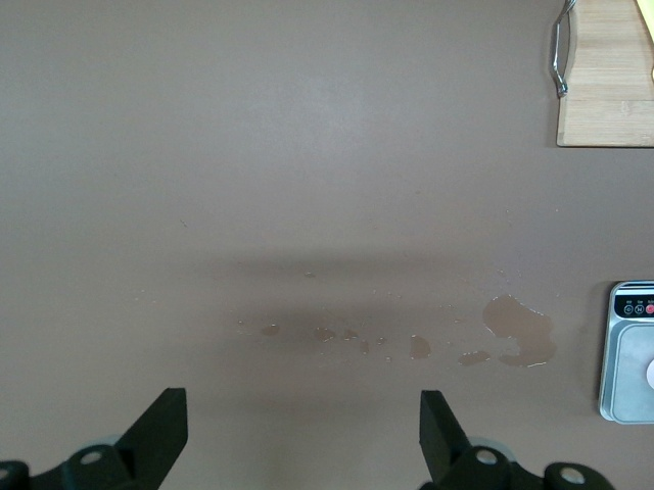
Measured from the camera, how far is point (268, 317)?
0.55 metres

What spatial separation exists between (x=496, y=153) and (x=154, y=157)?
438 mm

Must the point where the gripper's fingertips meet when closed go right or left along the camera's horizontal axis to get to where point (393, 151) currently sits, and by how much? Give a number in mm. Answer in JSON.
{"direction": "right", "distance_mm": 92}

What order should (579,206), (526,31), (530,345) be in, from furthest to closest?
(530,345) > (579,206) > (526,31)

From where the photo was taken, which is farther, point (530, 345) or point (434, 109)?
point (530, 345)

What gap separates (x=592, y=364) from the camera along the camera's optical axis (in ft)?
1.84

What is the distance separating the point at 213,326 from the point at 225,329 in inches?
0.68

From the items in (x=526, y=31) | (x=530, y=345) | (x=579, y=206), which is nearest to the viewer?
(x=526, y=31)

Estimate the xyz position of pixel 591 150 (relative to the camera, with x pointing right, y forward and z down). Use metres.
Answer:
(0.337, 0.507, -0.128)

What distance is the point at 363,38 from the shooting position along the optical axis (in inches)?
18.90

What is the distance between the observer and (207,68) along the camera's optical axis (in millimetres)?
485

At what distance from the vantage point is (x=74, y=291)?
537 millimetres

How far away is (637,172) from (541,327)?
0.782ft

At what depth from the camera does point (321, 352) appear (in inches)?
21.90

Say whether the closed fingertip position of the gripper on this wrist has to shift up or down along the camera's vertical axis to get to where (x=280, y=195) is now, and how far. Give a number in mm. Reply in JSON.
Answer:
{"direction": "up", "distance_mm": 132}

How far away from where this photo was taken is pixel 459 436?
0.382ft

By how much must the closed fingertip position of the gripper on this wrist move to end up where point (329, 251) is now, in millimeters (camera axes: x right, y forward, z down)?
(10, 365, -59)

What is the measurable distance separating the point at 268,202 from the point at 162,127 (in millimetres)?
162

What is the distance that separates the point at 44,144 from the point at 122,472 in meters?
0.54

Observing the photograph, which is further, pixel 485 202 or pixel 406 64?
pixel 485 202

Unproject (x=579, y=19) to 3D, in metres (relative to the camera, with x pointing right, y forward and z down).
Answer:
(0.299, 0.471, -0.275)

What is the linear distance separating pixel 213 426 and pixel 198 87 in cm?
46.9

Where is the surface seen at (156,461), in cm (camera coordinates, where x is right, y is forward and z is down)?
(-5.5, 12.5, 6.8)

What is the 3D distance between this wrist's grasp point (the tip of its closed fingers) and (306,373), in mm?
414

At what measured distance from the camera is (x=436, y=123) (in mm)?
500

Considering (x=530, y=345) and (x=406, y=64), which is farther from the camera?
(x=530, y=345)

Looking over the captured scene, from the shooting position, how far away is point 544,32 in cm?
48.0
